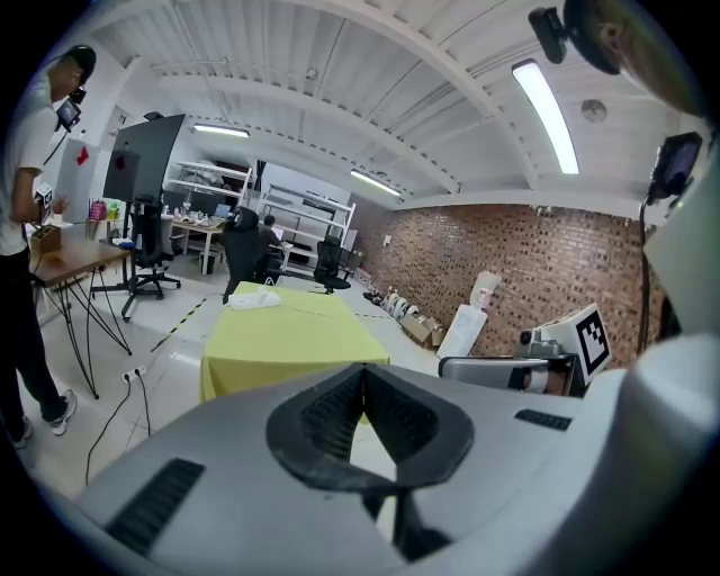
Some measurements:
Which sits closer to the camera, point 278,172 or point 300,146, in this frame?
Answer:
point 300,146
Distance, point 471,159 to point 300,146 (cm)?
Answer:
330 cm
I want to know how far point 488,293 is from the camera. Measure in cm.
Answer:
186 cm
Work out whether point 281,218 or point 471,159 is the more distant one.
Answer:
point 281,218
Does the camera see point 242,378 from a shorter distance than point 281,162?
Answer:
yes
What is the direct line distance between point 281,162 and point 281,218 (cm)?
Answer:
167 cm
